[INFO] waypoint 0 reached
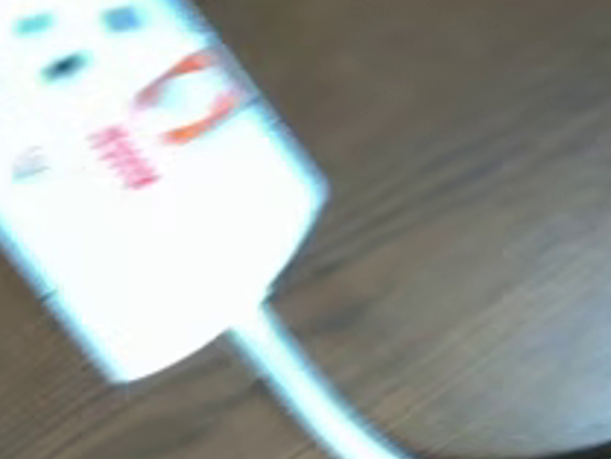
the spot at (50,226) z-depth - 22.4 cm
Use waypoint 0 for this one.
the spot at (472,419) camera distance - 26.6 cm
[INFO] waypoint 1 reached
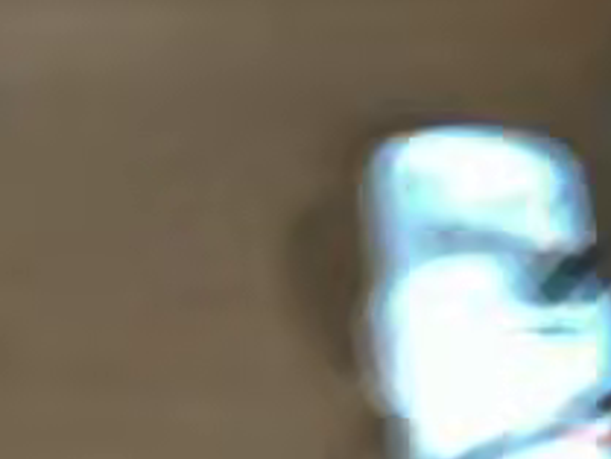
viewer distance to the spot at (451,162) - 34.1 cm
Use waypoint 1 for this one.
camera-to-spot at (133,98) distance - 36.7 cm
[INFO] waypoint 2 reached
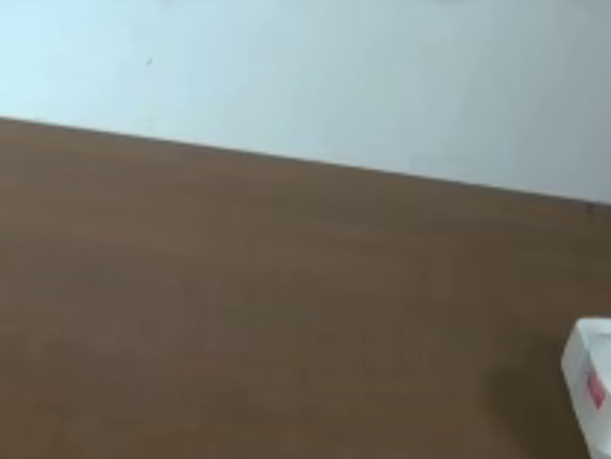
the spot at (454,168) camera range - 65.0 cm
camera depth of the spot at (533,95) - 63.0 cm
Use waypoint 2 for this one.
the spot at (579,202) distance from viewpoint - 64.7 cm
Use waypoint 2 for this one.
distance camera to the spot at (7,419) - 35.6 cm
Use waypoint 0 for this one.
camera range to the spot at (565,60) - 26.3 cm
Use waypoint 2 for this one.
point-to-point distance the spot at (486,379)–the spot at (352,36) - 25.2 cm
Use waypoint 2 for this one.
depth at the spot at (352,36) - 60.8 cm
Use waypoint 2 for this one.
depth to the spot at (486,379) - 44.6 cm
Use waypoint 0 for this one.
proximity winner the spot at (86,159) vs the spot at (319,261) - the spot at (86,159)
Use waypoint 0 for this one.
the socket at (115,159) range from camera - 22.5 cm
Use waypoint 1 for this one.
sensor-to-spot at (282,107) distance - 38.0 cm
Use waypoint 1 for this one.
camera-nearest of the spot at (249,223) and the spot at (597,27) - the spot at (249,223)
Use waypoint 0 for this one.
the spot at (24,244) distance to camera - 22.4 cm
